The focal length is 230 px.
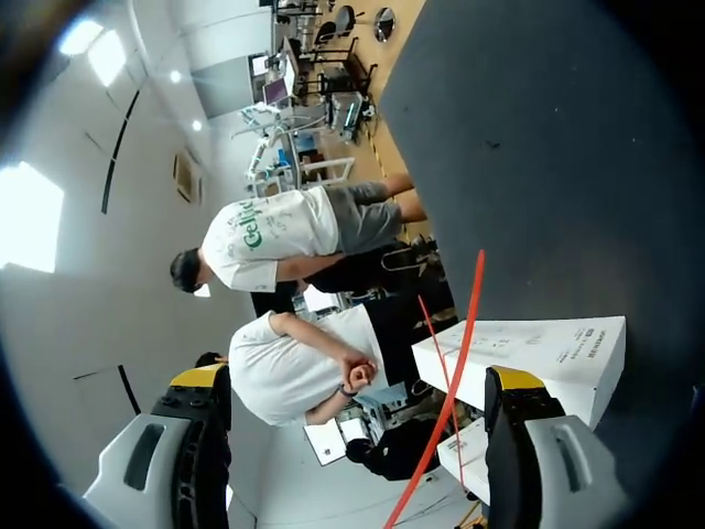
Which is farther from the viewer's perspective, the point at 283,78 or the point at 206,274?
the point at 283,78

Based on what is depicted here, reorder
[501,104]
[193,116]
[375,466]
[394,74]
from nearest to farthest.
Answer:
[501,104] < [394,74] < [375,466] < [193,116]

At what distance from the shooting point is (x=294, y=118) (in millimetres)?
2056

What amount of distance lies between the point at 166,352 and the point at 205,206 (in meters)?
2.886

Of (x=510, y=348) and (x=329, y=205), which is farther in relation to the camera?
(x=329, y=205)

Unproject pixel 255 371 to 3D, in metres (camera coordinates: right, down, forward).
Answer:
(-0.390, 0.385, 0.751)

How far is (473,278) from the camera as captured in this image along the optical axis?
319 mm

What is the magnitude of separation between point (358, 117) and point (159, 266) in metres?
2.765

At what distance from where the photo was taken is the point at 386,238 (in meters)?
1.130

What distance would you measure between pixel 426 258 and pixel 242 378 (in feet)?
4.159

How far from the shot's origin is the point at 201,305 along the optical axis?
2.841 metres

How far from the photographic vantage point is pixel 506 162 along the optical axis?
205 mm

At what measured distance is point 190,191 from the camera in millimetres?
2946

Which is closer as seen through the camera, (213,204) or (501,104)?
(501,104)

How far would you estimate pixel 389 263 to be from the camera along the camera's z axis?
1281mm

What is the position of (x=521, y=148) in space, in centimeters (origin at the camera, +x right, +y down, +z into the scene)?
(17.4, -13.0, 17.8)

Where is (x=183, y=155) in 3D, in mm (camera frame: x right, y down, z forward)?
(-2892, -1874, 2672)

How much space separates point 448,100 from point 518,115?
0.389 ft

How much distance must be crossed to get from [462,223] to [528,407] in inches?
11.79

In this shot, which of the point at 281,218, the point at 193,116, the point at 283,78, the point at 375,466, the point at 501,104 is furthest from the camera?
the point at 193,116

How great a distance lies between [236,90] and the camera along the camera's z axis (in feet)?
11.150

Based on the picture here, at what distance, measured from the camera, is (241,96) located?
3.642 metres

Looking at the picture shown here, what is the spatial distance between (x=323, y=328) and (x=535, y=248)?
0.742 meters
